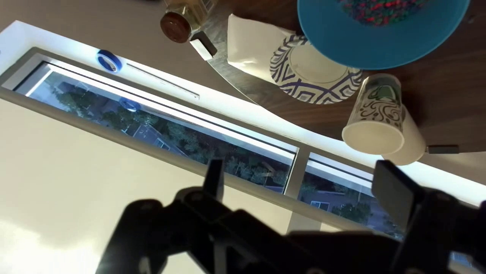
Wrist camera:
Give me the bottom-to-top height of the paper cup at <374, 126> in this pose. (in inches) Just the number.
4.2
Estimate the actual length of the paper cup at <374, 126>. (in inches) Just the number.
5.3
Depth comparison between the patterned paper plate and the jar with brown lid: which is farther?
patterned paper plate
